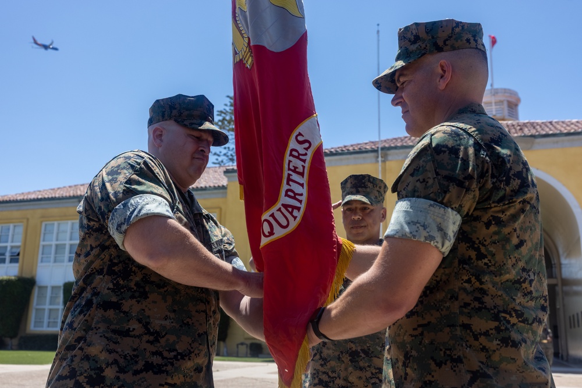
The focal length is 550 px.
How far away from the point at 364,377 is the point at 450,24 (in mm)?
2829

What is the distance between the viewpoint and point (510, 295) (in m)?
2.00

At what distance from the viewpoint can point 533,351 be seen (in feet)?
6.66

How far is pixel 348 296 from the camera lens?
2127 millimetres

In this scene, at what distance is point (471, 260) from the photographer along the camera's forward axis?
6.61ft

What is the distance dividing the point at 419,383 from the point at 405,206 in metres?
0.65

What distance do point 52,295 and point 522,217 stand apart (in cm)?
2920

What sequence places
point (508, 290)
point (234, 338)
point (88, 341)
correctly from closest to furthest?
1. point (508, 290)
2. point (88, 341)
3. point (234, 338)

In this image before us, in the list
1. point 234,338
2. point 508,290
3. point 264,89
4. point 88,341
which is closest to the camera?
point 508,290

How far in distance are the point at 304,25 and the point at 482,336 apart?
198cm

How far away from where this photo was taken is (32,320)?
90.6 ft

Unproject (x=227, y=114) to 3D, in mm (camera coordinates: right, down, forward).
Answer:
(-4145, -5149, 35625)

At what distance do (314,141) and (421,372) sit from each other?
141cm

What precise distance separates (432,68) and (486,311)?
3.41 feet

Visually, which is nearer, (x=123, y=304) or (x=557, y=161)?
(x=123, y=304)

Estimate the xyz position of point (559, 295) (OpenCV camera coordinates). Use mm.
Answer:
(11119, 4216, 22672)

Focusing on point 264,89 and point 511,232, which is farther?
point 264,89

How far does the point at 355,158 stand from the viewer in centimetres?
2047

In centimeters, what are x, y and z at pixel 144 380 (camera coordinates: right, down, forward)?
(-69, 87, 256)

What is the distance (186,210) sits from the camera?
307 cm

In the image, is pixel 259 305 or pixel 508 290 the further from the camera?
pixel 259 305

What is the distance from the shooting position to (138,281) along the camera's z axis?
2.70 metres

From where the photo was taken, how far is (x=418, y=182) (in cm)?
199
